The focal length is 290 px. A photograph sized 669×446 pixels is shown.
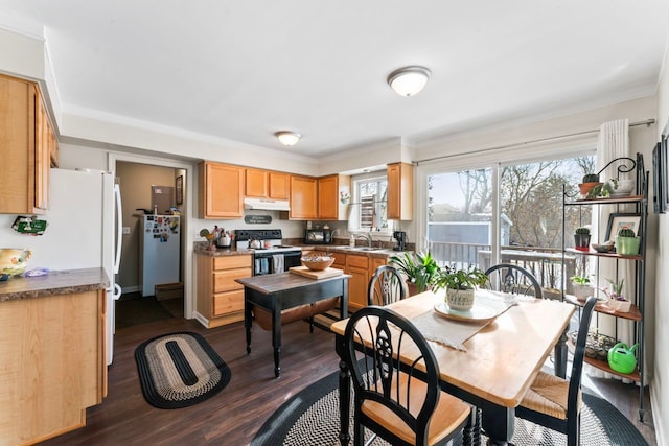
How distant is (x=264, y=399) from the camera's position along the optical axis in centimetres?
218

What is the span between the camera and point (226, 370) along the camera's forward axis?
2.58 m

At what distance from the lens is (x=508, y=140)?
3.20m

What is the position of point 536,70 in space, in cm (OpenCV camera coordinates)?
(150, -113, 212)

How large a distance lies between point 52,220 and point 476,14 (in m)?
3.31

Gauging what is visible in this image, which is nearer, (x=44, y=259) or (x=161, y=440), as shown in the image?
(x=161, y=440)

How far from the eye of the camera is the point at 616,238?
225 cm

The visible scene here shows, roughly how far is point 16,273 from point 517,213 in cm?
453

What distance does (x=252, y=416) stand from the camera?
200 centimetres

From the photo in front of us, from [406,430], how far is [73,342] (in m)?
2.08

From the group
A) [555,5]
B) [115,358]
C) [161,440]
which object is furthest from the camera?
[115,358]

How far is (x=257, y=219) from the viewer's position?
4.70m

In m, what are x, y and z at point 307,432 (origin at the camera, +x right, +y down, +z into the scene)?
(-0.17, 1.34, 1.84)

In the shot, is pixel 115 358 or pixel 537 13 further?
pixel 115 358

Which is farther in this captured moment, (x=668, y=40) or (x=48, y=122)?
(x=48, y=122)

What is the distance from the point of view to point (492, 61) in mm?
2002

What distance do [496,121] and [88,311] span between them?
4.04 meters

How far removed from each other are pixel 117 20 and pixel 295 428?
2710 mm

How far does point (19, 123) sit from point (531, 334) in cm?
319

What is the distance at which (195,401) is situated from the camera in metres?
2.14

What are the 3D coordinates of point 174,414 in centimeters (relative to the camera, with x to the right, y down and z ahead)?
(-112, 134, 201)

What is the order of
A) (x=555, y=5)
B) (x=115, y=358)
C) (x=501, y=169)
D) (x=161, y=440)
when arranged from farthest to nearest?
1. (x=501, y=169)
2. (x=115, y=358)
3. (x=161, y=440)
4. (x=555, y=5)

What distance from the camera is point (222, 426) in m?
1.90
